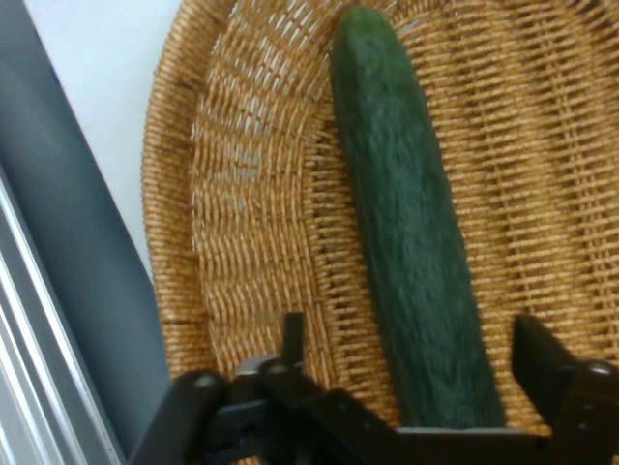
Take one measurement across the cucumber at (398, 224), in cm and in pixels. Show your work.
True size ~ 3.7 cm
Opposite edges: (361, 233), (452, 211)
Apparent size = sqrt((452 - 361)**2 + (233 - 211)**2) = 94 px
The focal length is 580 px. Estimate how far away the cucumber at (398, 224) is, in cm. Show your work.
Depth = focal length * true size / apparent size = 580 * 3.7 / 94 = 22.8 cm
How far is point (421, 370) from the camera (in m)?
0.21
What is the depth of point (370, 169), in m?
0.23
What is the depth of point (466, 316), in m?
0.22
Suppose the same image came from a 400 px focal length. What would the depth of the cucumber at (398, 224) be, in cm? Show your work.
Depth = focal length * true size / apparent size = 400 * 3.7 / 94 = 15.7 cm
